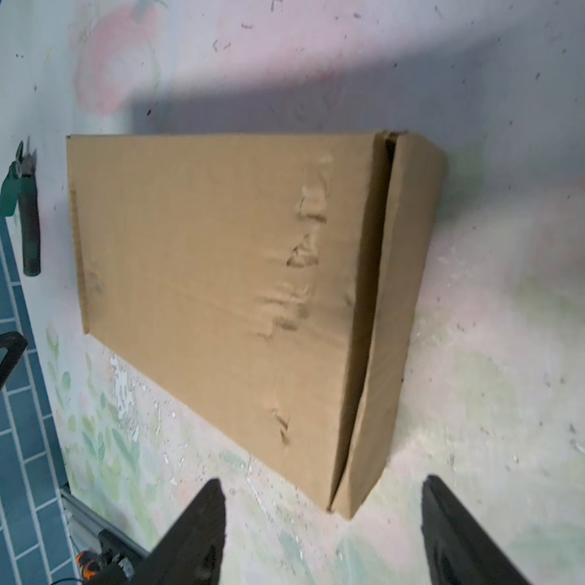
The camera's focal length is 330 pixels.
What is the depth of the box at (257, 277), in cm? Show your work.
Physical span: about 15.5 cm
Edge pixels: (256, 134), (260, 460)
Apparent span = sqrt((260 - 256)^2 + (460 - 134)^2) = 326 px
Distance from the camera = focal length * physical span / apparent span = 330 * 15.5 / 326 = 15.7 cm
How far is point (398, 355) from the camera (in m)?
0.167
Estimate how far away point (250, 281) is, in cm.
16.4
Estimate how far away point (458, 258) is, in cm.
15.8
